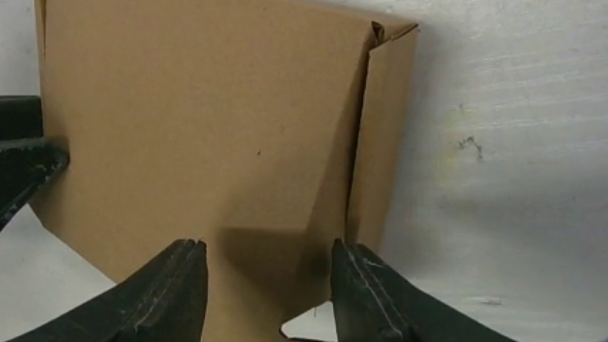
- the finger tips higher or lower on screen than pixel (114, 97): lower
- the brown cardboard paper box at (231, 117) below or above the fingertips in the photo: above
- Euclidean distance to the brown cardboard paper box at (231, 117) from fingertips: 30 mm
